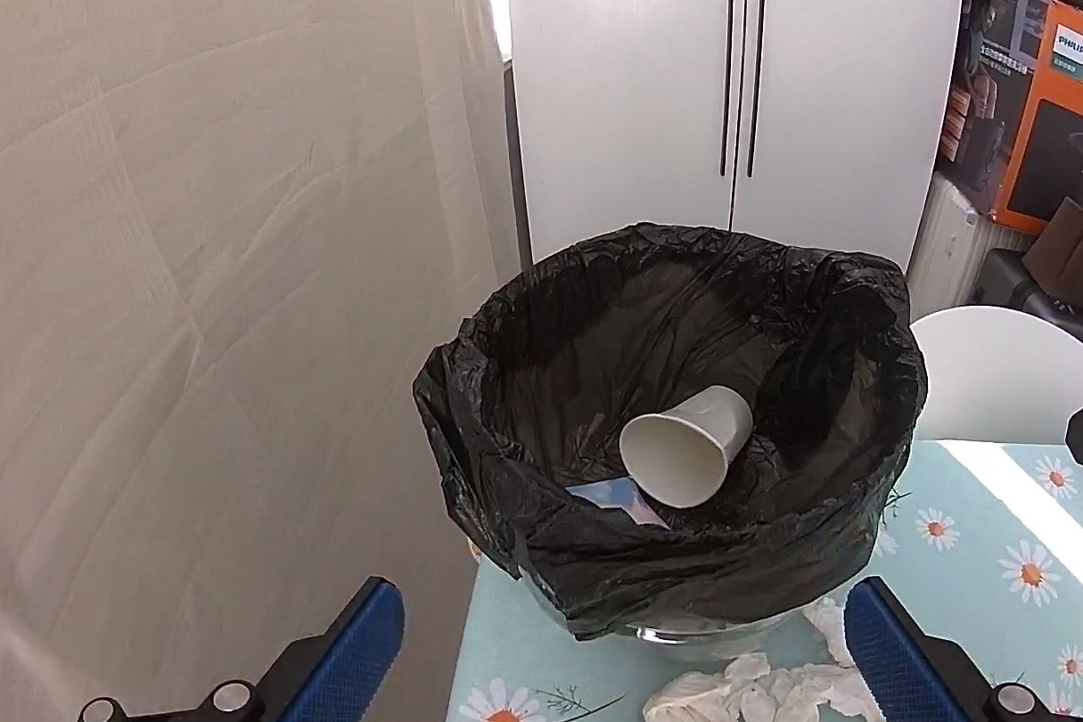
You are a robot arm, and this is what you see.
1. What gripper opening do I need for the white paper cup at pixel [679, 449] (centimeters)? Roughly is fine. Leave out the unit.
6
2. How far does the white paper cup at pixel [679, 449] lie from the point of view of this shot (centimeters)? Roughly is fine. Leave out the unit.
37
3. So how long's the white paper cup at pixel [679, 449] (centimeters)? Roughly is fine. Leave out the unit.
9
